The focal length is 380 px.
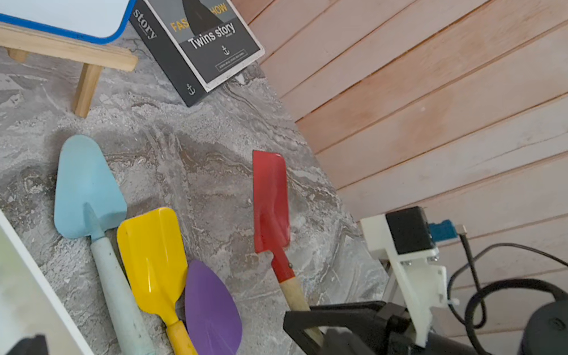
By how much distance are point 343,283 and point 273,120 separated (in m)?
0.245

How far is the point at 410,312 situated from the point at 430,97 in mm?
385

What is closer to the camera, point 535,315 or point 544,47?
point 535,315

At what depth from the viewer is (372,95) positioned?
65.4 cm

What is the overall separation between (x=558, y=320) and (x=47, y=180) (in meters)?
0.367

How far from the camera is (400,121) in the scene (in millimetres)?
656

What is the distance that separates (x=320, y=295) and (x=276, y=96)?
29.0cm

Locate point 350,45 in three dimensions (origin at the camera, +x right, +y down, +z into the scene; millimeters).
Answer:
(99, -198, 632)

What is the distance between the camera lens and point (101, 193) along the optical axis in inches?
13.32

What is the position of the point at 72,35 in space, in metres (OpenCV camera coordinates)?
(-0.175, -0.110, 0.277)

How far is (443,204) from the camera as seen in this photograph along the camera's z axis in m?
0.691

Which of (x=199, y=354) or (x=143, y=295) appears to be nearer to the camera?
(x=143, y=295)

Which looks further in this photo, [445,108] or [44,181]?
[445,108]

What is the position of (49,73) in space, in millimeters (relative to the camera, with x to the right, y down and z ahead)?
(-238, -98, 338)

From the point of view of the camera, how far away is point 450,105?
62.4 cm

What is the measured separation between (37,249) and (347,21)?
1.737 feet

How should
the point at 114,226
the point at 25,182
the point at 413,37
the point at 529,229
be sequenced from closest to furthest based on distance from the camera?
1. the point at 25,182
2. the point at 114,226
3. the point at 413,37
4. the point at 529,229

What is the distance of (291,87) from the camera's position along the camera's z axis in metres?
0.692

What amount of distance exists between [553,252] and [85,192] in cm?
64.8

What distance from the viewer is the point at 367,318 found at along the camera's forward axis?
1.103ft

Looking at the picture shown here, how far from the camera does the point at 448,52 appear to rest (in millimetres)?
595

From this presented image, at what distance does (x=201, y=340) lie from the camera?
37.9cm

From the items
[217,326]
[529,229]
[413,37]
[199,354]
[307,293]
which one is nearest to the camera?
[199,354]
